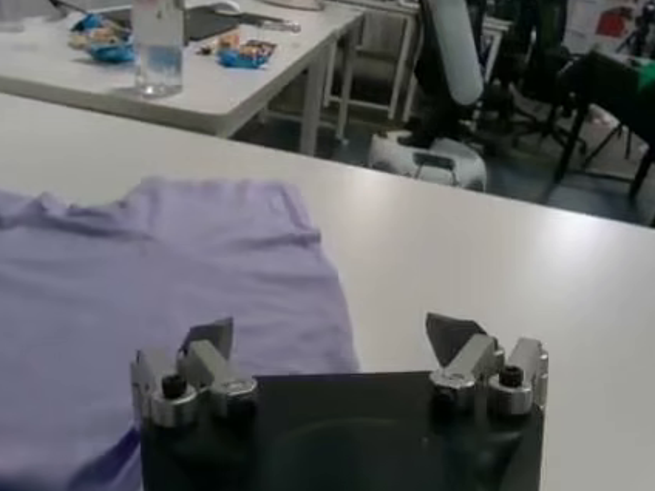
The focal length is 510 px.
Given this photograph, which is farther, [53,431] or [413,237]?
[413,237]

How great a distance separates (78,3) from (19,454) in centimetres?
262.6

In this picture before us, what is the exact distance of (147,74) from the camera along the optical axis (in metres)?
0.73

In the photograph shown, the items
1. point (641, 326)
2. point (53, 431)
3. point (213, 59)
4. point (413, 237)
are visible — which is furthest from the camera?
point (213, 59)

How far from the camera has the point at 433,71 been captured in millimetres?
2803

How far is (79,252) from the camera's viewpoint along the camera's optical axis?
38.2 centimetres

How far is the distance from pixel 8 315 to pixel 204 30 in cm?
112.1

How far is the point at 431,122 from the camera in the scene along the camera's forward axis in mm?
2351

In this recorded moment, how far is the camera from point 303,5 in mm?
2128

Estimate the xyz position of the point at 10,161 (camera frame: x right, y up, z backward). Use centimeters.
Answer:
(-30.4, 8.1, -49.9)

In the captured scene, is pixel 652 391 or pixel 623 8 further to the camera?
pixel 623 8

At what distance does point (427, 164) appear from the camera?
2.23 meters

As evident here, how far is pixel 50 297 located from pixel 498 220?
419 mm

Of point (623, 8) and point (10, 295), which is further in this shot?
point (623, 8)

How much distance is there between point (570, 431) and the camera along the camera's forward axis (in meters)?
0.30

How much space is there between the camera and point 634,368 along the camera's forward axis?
0.35 m

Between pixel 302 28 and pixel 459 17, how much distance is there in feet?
2.49

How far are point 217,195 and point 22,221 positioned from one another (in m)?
0.16

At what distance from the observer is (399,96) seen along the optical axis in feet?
12.31

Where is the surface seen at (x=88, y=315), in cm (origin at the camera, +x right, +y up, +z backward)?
(-15.0, -4.4, -32.6)

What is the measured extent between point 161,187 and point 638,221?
2870mm

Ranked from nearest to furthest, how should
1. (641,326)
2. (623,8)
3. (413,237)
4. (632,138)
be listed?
(641,326) → (413,237) → (632,138) → (623,8)

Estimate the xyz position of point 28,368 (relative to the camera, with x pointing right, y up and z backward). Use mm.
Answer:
(-163, -67, -284)
